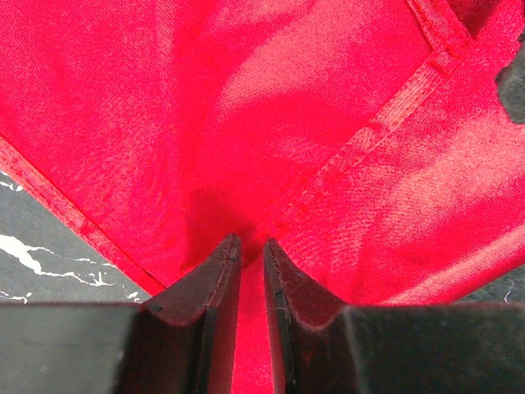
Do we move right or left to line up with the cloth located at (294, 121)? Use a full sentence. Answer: The side of the gripper that the cloth is on is the right.
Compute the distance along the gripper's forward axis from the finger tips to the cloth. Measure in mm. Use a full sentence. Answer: Ignoring sideways offset, the cloth is ahead of the fingertips along the gripper's axis by 26 mm.
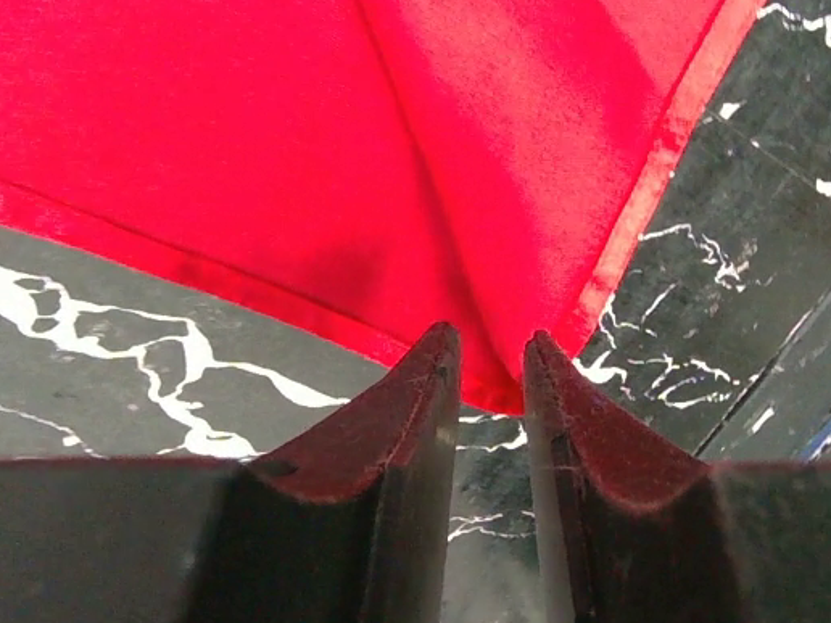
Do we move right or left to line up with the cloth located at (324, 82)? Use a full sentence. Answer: The side of the gripper that the cloth is on is the left.
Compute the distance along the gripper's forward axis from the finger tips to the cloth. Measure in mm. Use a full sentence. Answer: Ignoring sideways offset, the cloth is ahead of the fingertips along the gripper's axis by 48 mm.
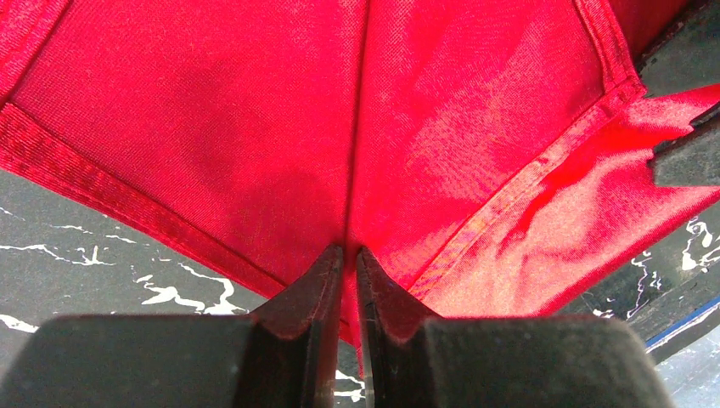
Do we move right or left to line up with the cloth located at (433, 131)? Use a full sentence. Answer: The side of the gripper that the cloth is on is the right.
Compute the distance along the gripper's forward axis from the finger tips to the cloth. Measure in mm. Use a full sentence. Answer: Ignoring sideways offset, the cloth is ahead of the fingertips along the gripper's axis by 18 mm.
